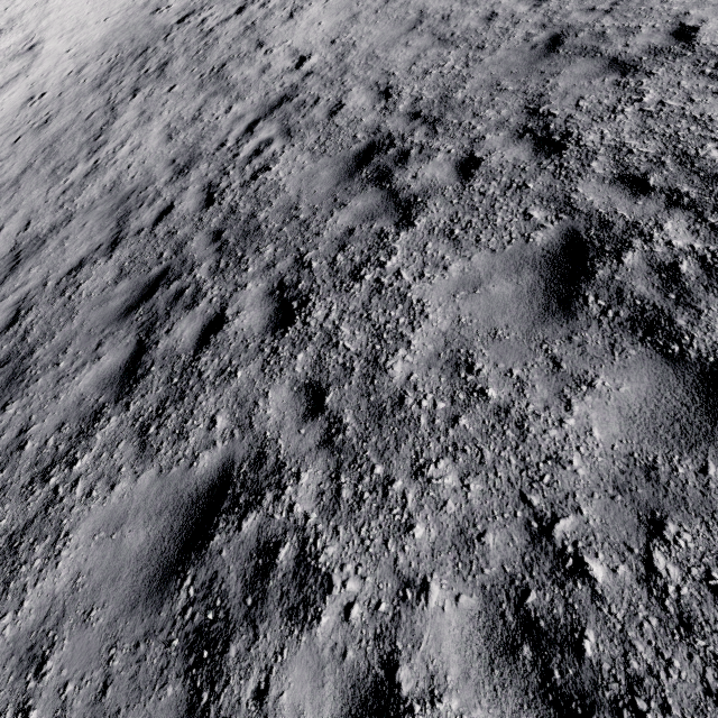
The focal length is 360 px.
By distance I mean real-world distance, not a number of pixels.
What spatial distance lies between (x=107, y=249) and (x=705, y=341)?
894 centimetres

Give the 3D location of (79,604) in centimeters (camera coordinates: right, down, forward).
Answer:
(-230, 202, 295)

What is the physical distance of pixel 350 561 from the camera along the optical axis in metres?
2.54

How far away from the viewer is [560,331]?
3.12 metres

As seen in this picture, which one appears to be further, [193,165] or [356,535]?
[193,165]

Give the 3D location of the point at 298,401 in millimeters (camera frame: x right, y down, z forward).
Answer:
(-585, 410, 3498)

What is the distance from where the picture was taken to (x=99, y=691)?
2523 millimetres

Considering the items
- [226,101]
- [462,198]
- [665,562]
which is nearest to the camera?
[665,562]

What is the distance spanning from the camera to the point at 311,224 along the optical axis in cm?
533

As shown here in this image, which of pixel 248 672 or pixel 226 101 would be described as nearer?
pixel 248 672

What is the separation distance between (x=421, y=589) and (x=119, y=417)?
3.75 meters

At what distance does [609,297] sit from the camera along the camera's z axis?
3.17m

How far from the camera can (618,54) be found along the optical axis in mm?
5590

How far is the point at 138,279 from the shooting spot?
6.04 meters

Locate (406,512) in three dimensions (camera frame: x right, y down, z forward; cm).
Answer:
(35, 112, 262)

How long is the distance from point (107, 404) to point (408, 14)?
11.6m

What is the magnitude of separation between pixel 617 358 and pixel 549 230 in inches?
67.4

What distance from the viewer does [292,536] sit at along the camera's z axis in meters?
2.76

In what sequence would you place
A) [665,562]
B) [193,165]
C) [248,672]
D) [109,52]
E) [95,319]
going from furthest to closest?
[109,52]
[193,165]
[95,319]
[248,672]
[665,562]

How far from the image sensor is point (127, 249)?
6805 mm

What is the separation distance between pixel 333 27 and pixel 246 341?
429 inches

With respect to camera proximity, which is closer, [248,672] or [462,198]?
[248,672]

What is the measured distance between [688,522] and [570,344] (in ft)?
4.64
